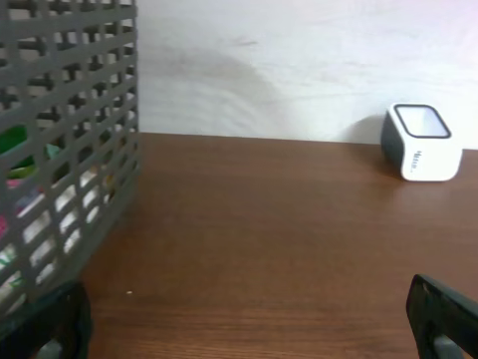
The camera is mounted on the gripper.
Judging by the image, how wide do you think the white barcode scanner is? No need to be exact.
Approximately 119 mm
